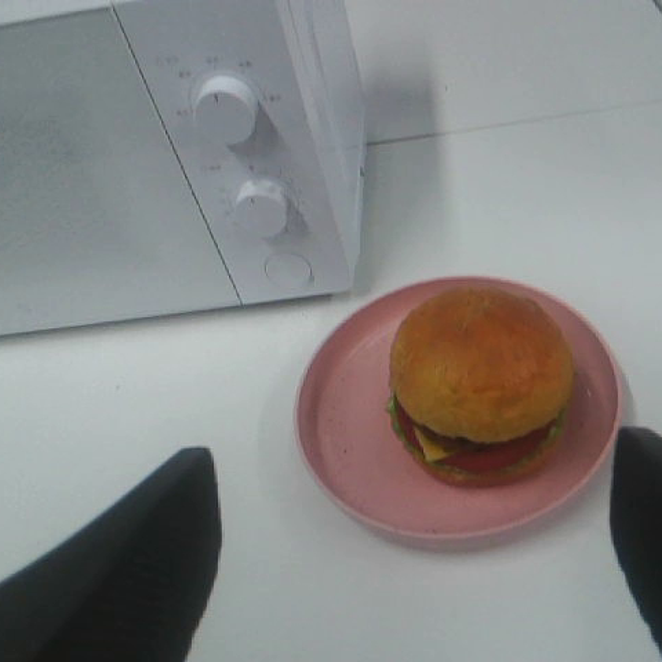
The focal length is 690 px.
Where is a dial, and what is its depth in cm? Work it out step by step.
Location: (229, 108)
Opposite edges: (219, 144), (230, 76)
Span in the image = √((230 - 219)² + (144 - 76)²) = 69 px
Real span ≈ 4.1 cm
Distance from the camera = focal length · real span / span in the image = 690 · 4.1 / 69 = 41.0 cm
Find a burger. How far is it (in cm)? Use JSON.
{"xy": [483, 379], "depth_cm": 35.7}
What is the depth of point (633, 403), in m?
0.452
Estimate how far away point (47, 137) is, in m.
0.441
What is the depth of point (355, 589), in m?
0.393
